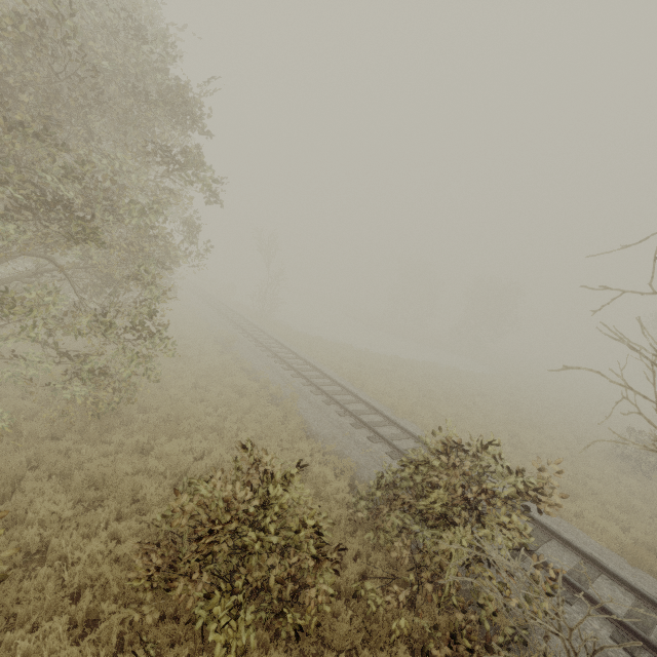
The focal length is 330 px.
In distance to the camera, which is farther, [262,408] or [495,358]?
[495,358]

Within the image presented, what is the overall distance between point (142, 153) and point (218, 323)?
17.3 m

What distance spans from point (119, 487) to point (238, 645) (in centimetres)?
446

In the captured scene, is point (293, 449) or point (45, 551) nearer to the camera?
point (45, 551)

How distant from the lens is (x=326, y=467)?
9.75 metres

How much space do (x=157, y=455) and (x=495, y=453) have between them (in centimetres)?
791

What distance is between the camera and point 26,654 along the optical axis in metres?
4.32

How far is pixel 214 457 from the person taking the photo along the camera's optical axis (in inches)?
350

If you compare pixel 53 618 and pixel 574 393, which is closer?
pixel 53 618

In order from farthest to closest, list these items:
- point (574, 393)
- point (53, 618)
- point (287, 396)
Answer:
point (574, 393) → point (287, 396) → point (53, 618)

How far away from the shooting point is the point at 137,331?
7.25 m

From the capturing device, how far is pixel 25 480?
6.96 meters

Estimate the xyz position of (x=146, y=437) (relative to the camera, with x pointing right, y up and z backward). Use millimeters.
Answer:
(-4901, -2941, -8836)

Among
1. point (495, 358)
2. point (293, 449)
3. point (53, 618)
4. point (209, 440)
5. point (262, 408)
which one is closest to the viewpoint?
point (53, 618)

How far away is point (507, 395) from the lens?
79.6 feet

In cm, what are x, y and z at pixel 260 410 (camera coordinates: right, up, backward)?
(-260, -311, -1251)

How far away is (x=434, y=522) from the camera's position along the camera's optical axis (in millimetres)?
5758

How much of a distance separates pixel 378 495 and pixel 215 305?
27.1 meters

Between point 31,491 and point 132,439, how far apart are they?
2.25 meters

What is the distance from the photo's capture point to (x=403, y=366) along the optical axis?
27016 millimetres

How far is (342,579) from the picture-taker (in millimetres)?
6523
